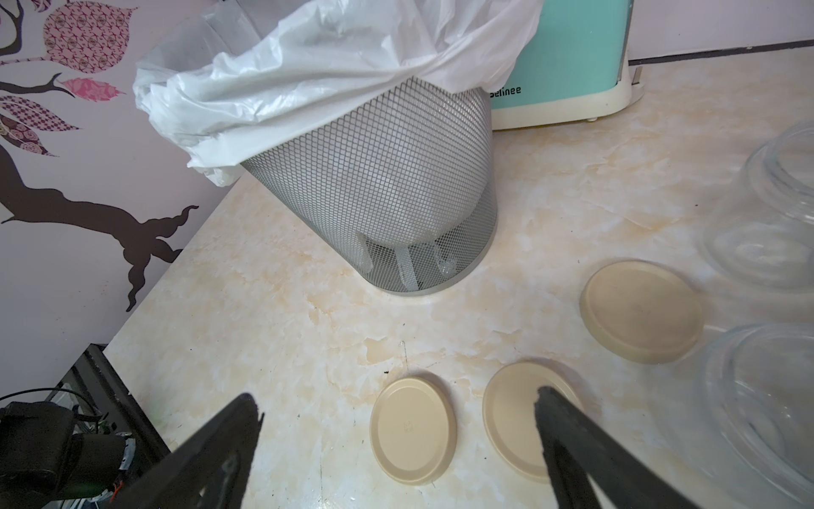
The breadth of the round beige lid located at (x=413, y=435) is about 8.8 cm.
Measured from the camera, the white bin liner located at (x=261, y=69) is 12.7 cm away.
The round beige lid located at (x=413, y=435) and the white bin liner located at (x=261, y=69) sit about 29.9 cm from each other.
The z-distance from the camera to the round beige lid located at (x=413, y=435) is 27.8 cm.
